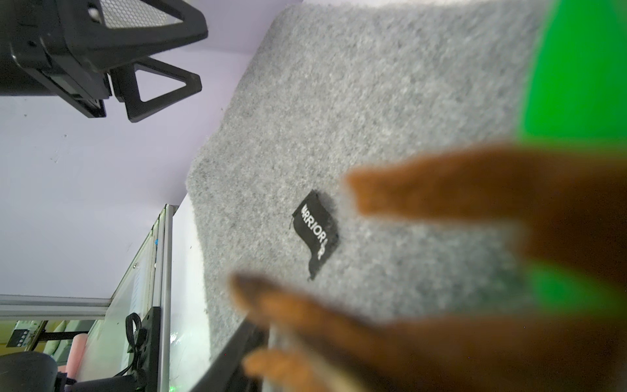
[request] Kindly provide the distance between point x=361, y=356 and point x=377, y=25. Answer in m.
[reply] They're about 0.155 metres apart.
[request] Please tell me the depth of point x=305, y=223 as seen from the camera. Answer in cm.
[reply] Maybe 11.7 centimetres.
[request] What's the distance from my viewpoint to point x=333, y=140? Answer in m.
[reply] I'd estimate 0.118 metres.
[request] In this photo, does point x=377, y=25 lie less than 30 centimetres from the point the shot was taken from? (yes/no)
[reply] Yes
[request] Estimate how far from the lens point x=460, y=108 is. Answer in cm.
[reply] It's about 7.8 centimetres away.
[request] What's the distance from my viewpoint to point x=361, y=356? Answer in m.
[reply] Roughly 0.075 metres.
